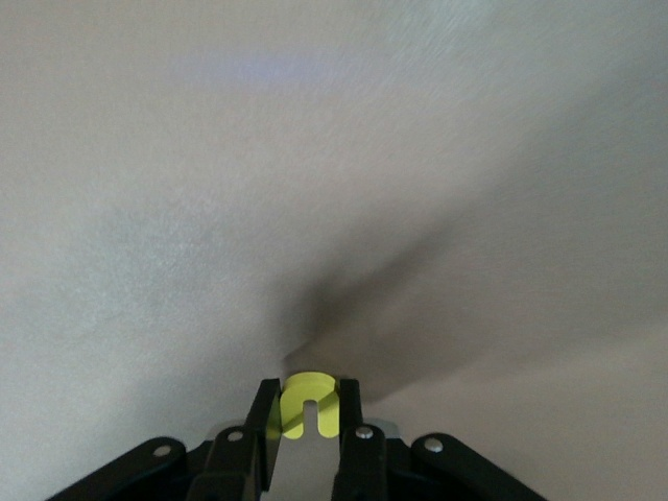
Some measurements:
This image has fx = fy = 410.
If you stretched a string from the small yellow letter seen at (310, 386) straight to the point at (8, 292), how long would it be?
About 13.2 cm
